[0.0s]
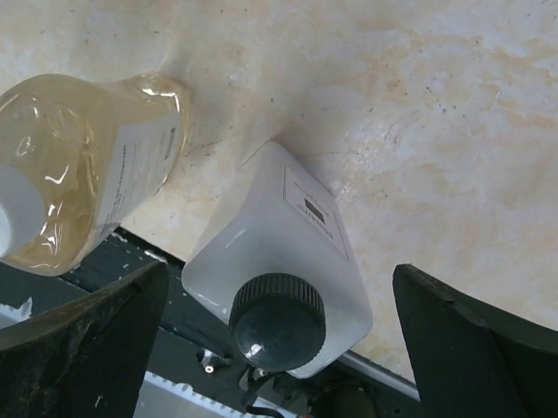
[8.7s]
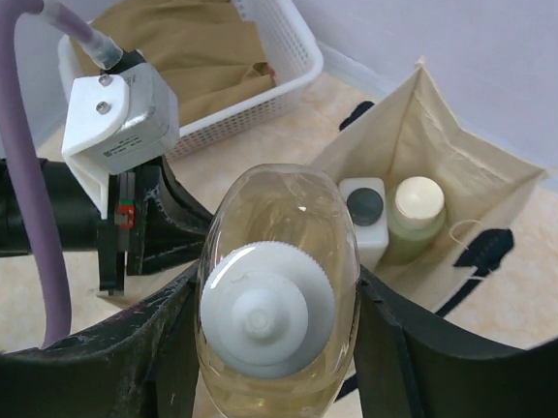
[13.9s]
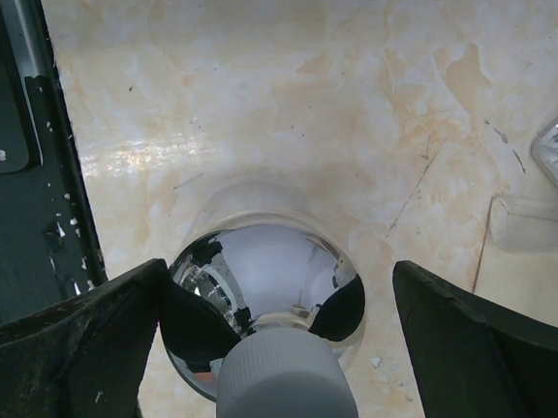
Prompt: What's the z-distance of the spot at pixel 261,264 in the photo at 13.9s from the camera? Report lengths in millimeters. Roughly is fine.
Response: 121

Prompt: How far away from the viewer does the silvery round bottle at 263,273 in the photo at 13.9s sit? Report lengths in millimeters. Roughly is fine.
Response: 120

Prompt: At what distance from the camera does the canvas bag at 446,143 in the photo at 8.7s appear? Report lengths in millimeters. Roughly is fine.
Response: 325

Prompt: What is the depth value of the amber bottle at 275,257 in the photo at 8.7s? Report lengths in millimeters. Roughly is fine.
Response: 99

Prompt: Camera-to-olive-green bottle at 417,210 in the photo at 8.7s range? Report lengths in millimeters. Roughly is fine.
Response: 374

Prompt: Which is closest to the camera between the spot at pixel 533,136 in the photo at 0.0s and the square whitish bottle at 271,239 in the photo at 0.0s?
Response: square whitish bottle at 271,239 in the photo at 0.0s

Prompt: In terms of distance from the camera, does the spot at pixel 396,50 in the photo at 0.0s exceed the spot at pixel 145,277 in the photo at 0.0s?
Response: yep

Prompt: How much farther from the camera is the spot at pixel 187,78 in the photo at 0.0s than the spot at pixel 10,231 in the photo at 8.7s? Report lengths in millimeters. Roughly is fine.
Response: 67

